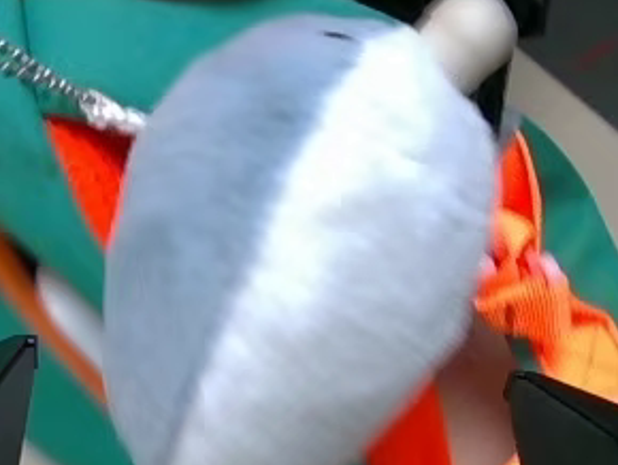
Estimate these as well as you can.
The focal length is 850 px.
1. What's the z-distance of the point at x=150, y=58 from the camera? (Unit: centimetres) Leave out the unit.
16.7
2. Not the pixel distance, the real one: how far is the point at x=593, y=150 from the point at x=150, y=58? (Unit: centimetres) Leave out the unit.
27.9
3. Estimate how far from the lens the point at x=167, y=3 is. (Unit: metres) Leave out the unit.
0.173
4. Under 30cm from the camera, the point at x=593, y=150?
no
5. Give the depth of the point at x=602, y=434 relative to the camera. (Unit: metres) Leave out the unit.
0.105
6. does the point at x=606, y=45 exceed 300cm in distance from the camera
no
